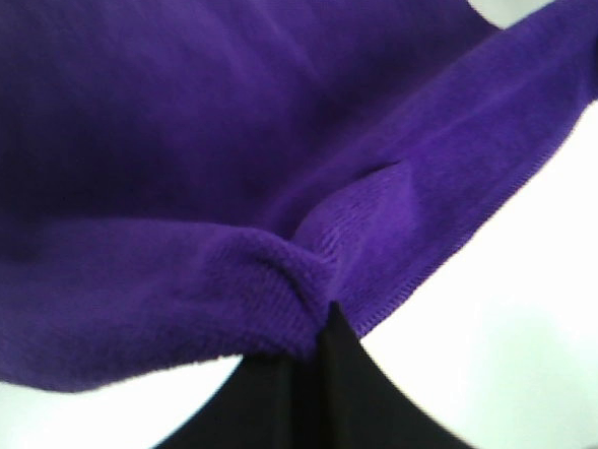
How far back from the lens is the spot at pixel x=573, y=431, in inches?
14.6 inches
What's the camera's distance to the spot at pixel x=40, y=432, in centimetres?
19.1 centimetres
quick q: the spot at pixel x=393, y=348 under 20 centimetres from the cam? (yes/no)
No
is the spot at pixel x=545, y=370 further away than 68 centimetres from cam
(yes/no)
No
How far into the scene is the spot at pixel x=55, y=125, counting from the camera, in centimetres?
19.2 centimetres
